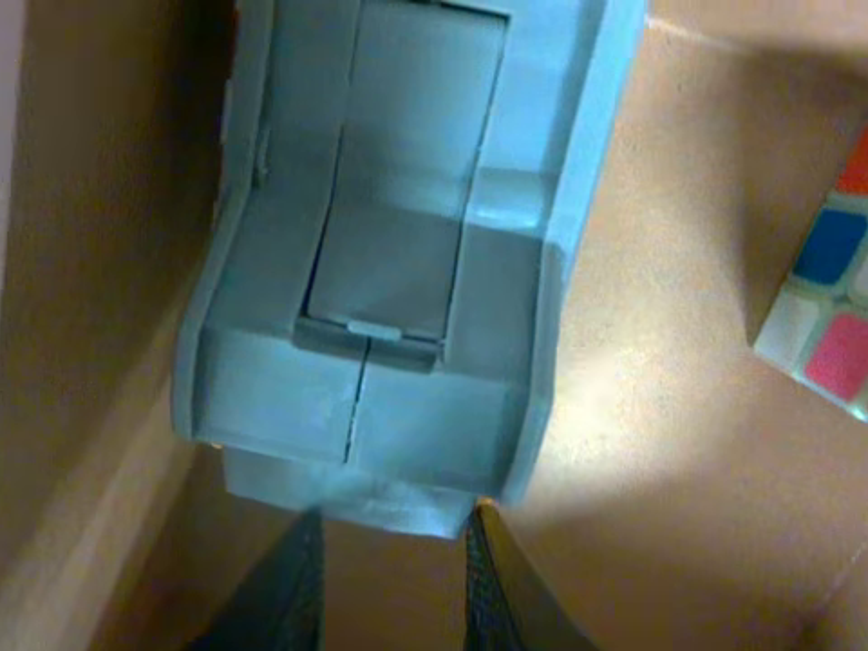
Input: How far off is the multicoloured puzzle cube @ (859, 335) from the hand's fingertips? I need it in centimetres. Use a full sentence.
Output: The distance separating the multicoloured puzzle cube @ (859, 335) from the fingertips is 10.0 centimetres.
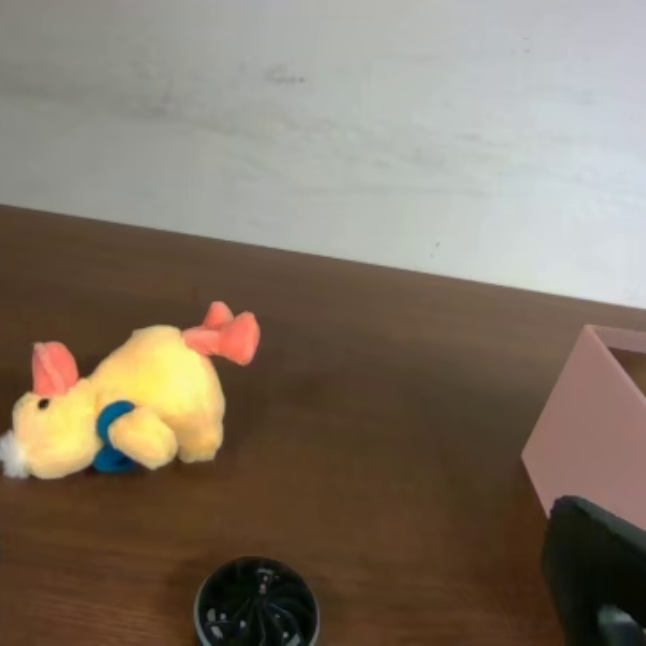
Input: How far off is the black disc @ (257, 609) from the hand's fingertips? I need it in centimetres. Use a full sentence.
Output: The distance separating the black disc @ (257, 609) from the fingertips is 15.7 centimetres.
